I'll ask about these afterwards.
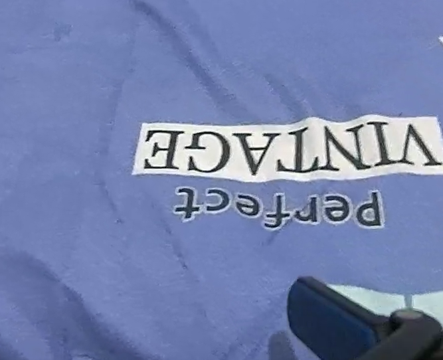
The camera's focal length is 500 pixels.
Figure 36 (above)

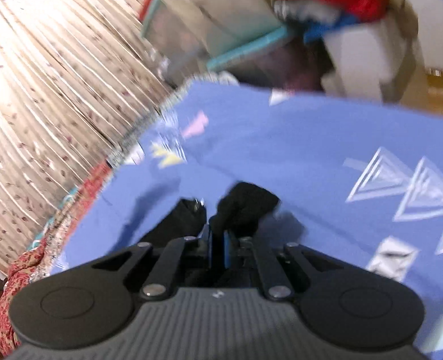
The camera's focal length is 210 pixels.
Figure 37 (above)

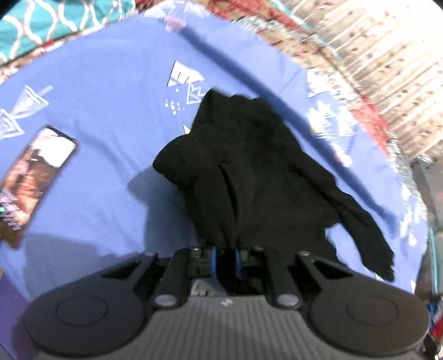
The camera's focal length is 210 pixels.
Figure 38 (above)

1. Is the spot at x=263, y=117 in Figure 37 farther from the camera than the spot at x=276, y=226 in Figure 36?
yep
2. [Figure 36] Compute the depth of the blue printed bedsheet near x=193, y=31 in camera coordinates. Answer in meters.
~0.302 m
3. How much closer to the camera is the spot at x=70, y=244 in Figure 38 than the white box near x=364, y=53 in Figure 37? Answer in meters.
0.121 m
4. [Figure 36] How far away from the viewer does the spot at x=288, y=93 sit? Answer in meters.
~0.268 m
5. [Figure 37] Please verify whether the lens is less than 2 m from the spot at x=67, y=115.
yep
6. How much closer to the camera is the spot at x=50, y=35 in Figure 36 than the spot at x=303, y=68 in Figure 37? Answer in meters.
0.118 m
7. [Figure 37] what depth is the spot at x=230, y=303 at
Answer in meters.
~0.052 m
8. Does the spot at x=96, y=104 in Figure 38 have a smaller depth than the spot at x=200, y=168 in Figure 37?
yep
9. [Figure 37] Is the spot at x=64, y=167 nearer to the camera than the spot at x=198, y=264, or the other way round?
the spot at x=198, y=264
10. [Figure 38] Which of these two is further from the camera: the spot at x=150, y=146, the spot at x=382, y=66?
the spot at x=382, y=66
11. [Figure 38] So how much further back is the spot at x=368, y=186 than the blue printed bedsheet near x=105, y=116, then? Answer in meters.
~0.331 m
